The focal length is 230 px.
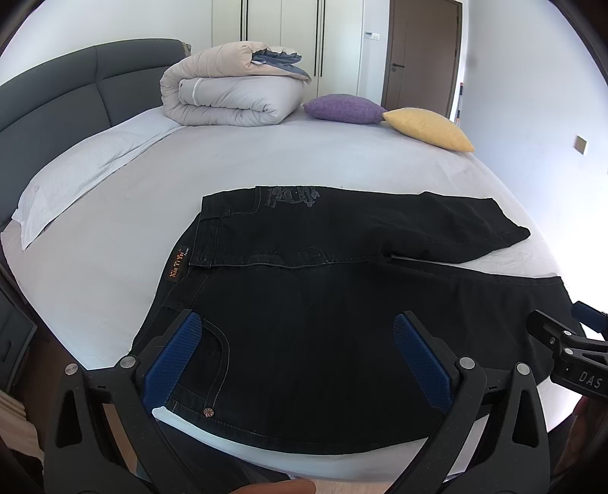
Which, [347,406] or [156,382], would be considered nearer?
[156,382]

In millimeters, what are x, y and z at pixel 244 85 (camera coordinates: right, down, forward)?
(-257, -750, 869)

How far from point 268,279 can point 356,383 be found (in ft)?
0.534

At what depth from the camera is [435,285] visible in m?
0.287

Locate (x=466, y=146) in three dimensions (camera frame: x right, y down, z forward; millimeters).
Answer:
(752, -465, 803)

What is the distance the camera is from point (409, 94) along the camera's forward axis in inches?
79.35

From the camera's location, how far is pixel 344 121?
0.997 metres

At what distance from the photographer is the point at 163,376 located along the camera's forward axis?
68mm

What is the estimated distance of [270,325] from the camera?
0.801ft

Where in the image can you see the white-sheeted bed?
[304, 160]

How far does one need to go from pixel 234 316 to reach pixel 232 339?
29 mm

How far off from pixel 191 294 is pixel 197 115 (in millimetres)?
1054

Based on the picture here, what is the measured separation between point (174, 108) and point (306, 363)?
4.389 feet

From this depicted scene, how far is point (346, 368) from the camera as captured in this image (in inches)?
8.18

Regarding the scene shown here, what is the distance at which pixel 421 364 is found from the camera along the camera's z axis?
80mm

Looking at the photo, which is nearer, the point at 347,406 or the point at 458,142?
the point at 347,406

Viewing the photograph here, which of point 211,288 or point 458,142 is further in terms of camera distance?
point 458,142

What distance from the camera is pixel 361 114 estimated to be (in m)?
0.965
